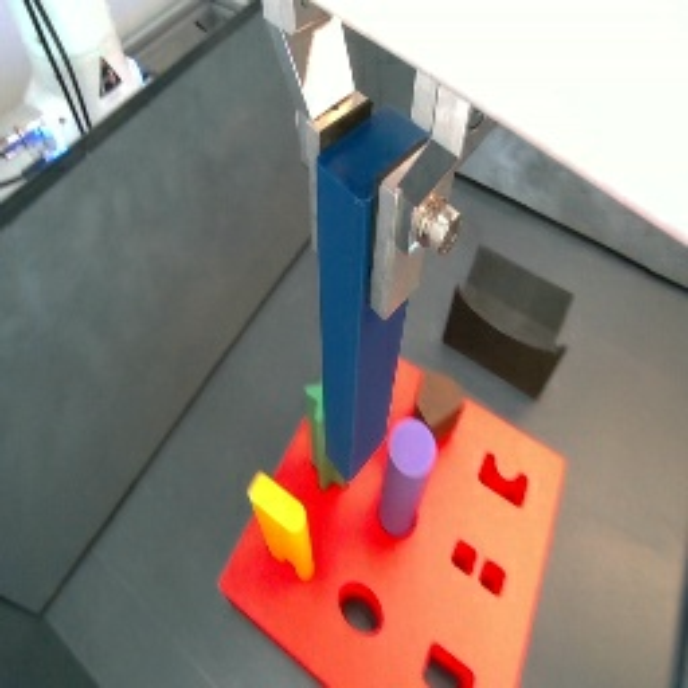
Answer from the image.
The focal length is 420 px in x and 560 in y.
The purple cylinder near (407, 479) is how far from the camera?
Around 285mm
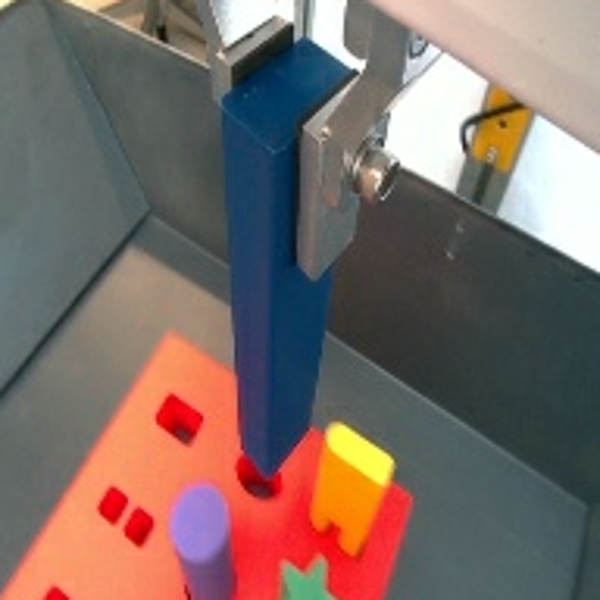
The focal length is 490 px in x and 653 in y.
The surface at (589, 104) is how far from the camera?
Around 68mm
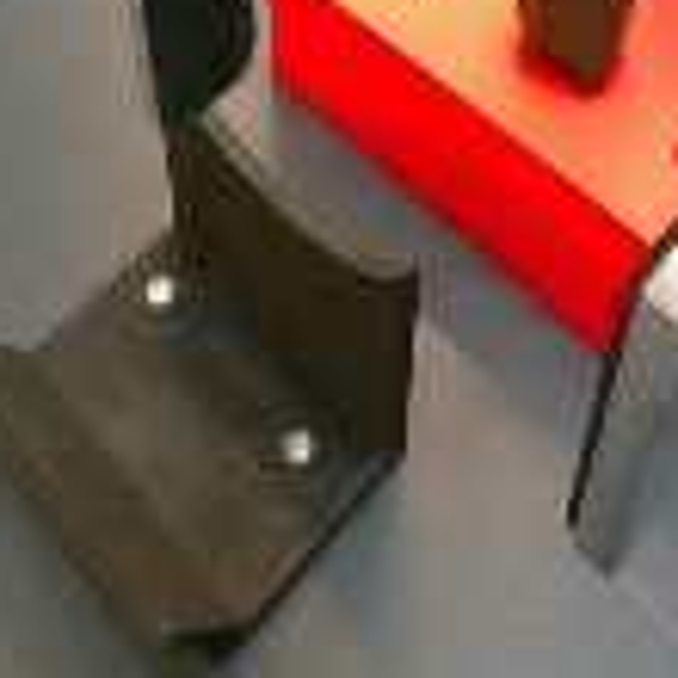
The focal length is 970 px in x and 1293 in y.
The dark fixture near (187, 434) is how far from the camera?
Around 339mm
